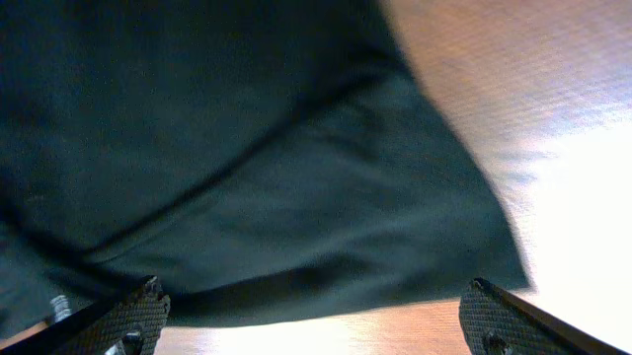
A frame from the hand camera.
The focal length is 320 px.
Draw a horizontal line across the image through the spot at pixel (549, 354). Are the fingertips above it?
yes

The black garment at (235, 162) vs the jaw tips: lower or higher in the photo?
higher

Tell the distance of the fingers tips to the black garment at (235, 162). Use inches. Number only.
4.5

